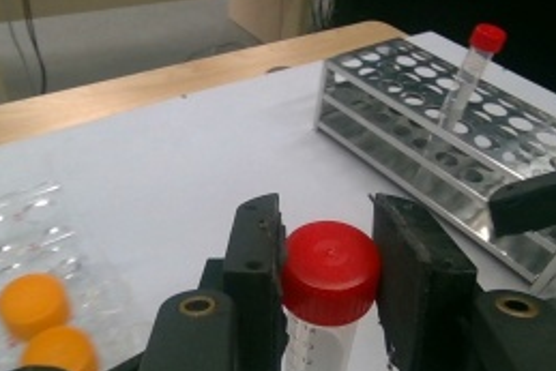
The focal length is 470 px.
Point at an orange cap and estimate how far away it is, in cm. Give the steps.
Position in the image: (59, 348)
Opposite edges: (31, 341), (96, 361)
Size in pixels = sqrt((96 - 31)^2 + (361 - 341)^2) = 68 px
Physical size ≈ 2.1 cm
Distance = focal length * physical size / size in pixels = 470 * 2.1 / 68 = 14.5 cm
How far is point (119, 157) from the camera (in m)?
0.397
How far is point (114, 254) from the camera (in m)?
0.321
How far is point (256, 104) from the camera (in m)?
0.476
